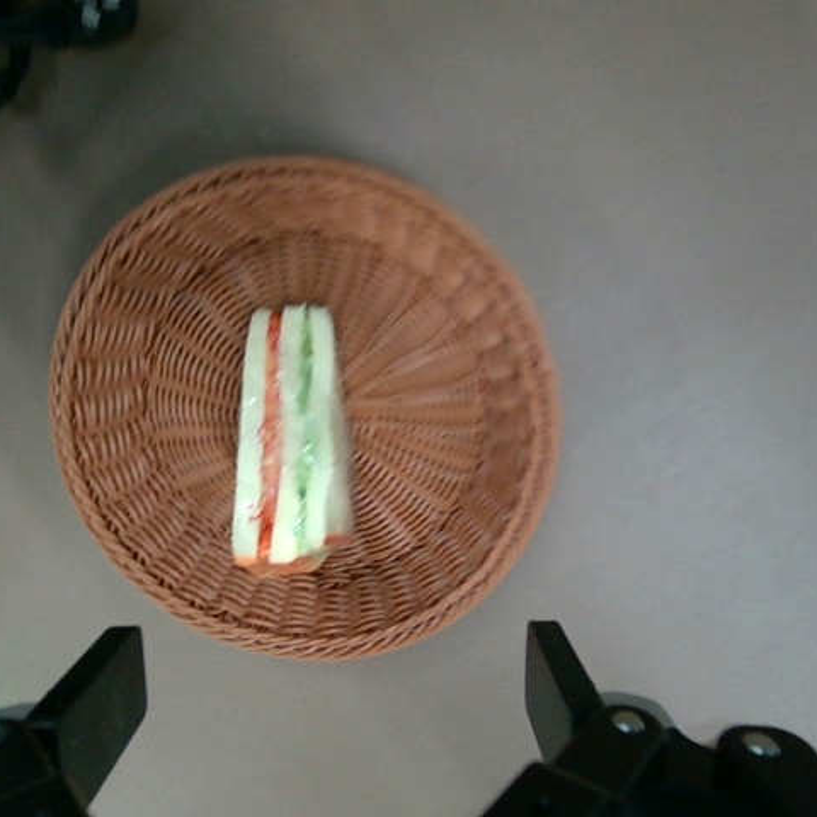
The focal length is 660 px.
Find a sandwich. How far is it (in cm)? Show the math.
Pixel: (291, 436)
Opposite edges: (239, 440), (349, 440)
Span in pixels = 349 - 239 = 110 px
Real span: about 6.3 cm
Depth = focal length * real span / span in pixels = 660 * 6.3 / 110 = 37.8 cm
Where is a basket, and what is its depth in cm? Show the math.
Pixel: (450, 307)
Opposite edges: (118, 223), (487, 591)
Span in pixels = sqrt((487 - 118)^2 + (591 - 223)^2) = 521 px
Real span: about 29.7 cm
Depth = focal length * real span / span in pixels = 660 * 29.7 / 521 = 37.6 cm
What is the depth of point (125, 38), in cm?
38.5
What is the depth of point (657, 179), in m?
0.386
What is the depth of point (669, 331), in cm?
40.7
